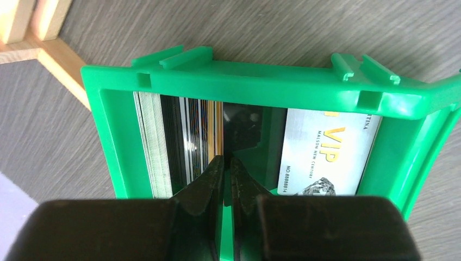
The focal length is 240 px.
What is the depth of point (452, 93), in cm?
9.3
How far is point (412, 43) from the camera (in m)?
0.133
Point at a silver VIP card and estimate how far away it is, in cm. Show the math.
Pixel: (329, 136)
Edge pixels: (282, 149), (367, 159)
Apparent size = sqrt((367 - 282)^2 + (159 - 149)^2) = 86 px
Real size: about 5.6 cm
Depth = focal length * real size / apparent size = 240 * 5.6 / 86 = 15.6 cm
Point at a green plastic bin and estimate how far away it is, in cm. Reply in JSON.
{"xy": [354, 87], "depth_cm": 9.2}
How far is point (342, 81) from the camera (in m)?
0.098
